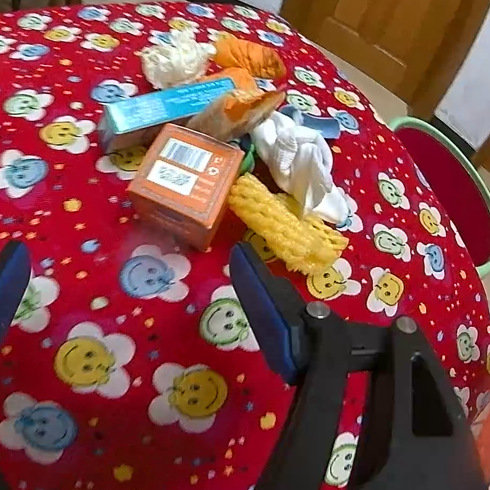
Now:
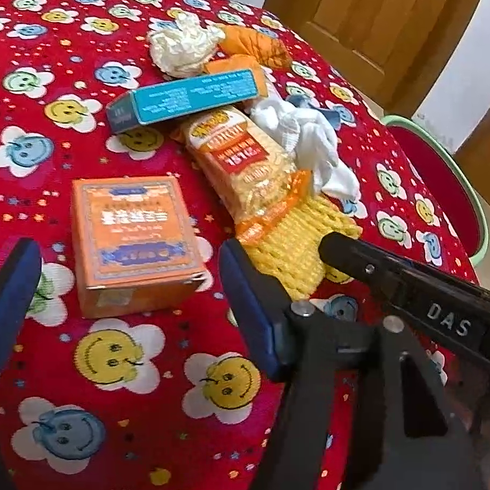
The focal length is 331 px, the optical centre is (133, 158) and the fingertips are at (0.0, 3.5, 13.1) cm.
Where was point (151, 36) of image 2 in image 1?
[144, 54]
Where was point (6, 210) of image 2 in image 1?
[3, 228]
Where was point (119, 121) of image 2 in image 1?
[105, 138]
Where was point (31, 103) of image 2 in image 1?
[29, 126]
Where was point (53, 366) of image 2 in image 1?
[36, 367]
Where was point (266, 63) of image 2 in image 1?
[259, 74]
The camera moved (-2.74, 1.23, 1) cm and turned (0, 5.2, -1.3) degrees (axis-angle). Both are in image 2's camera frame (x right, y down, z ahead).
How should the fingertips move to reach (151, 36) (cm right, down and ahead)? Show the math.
Same point in image 1: (144, 54)
Lens distortion: small
Without the rotation = (144, 54) rotated by (0, -5.2, 1.3) degrees = (116, 54)
Parallax in x = 116 - 151 = -35 px
Pixels from centre = 116 - 133 = -17 px
Depth = (focal length · move right - pixels from centre · move ahead) / parallax = (331 · (-2.74) - (-17) · 1) / (-35) = (-906.94 - (-17)) / (-35) = -889.94 / (-35) = 25.4 cm
Right of the camera ≈ 1.4 cm
Down from the camera ≈ -9.8 cm
Offset = (right, down, depth) - fingertips = (1.4, -9.8, 25.4) - (0.0, 3.5, 13.1) = (1.4, -13.3, 12.3) cm
Between the fingers? no
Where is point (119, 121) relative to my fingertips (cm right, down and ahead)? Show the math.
Same point in image 1: (105, 138)
Lens distortion: small
Without the rotation = (105, 138) rotated by (0, -5.2, 1.3) degrees = (75, 137)
Parallax in x = 75 - 119 = -44 px
Pixels from centre = 75 - 133 = -58 px
Depth = (focal length · move right - pixels from centre · move ahead) / parallax = (331 · (-2.74) - (-58) · 1) / (-44) = (-906.94 - (-58)) / (-44) = -848.94 / (-44) = 19.3 cm
Right of the camera = (x - centre x) · depth / focal length = (119 - 133) · 19.3 / 331 = -0.8 cm
Down from the camera = (y - centre y) · depth / focal length = (121 - 158) · 19.3 / 331 = -2.2 cm
Offset = (right, down, depth) - fingertips = (-0.8, -2.2, 19.3) - (0.0, 3.5, 13.1) = (-0.8, -5.7, 6.2) cm
Between the fingers? no
